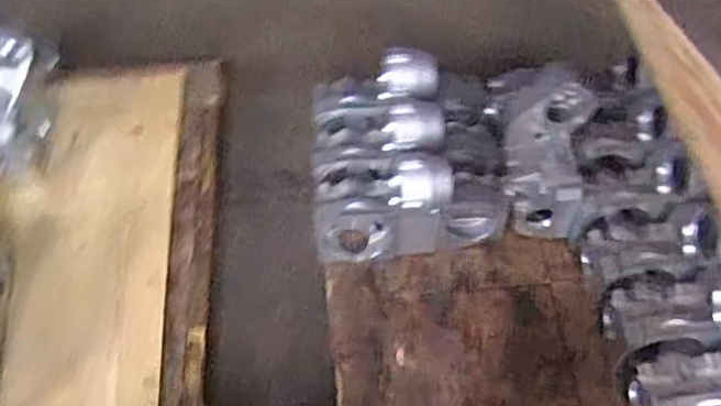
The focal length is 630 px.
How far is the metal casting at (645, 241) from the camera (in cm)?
127.7
